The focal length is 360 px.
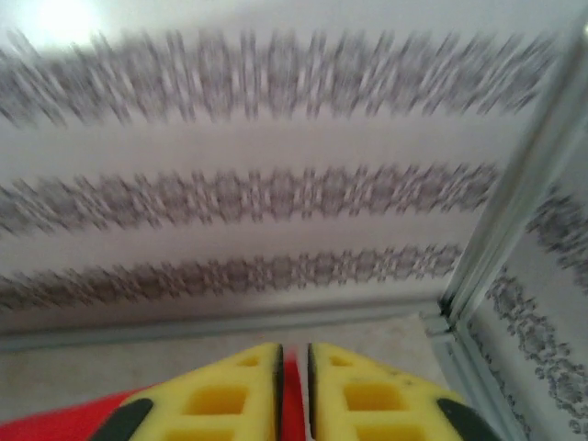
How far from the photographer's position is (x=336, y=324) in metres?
0.524

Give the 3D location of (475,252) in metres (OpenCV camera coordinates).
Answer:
(0.254, 0.039, 0.503)

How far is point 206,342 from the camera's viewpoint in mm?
496

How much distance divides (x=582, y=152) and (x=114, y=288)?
1.854ft

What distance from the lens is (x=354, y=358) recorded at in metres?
0.081

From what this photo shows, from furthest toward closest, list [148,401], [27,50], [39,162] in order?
1. [39,162]
2. [27,50]
3. [148,401]

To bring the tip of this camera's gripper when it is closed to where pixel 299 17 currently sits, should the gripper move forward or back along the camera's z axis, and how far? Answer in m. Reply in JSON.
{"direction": "forward", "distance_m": 0.203}

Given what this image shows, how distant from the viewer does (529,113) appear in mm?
378

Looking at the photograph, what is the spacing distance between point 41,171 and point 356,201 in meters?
0.336

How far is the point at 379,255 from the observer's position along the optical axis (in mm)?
502

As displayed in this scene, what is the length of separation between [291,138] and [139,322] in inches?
14.03

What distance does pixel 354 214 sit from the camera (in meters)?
0.446

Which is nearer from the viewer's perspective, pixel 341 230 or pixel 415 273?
pixel 341 230

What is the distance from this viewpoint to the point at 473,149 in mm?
401

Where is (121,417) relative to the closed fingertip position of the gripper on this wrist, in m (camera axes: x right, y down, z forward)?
(-0.029, -0.004, -0.035)

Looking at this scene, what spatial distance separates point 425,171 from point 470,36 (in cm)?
14.3

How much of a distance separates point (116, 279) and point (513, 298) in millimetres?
519

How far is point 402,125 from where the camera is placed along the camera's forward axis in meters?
0.372

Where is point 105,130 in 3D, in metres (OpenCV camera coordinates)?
(-0.179, -0.089, 0.340)

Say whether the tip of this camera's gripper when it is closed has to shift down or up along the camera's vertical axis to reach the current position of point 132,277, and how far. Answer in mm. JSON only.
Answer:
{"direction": "down", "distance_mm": 35}

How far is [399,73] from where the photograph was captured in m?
0.336

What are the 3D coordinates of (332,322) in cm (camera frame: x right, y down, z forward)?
(5.5, 14.4, 52.7)

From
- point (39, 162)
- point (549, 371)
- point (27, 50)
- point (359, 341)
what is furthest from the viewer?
point (359, 341)

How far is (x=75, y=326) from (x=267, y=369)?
1.793ft

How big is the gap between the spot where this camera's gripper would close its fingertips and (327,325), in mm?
446

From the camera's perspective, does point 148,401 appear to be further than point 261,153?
No

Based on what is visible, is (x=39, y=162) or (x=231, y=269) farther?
(x=231, y=269)
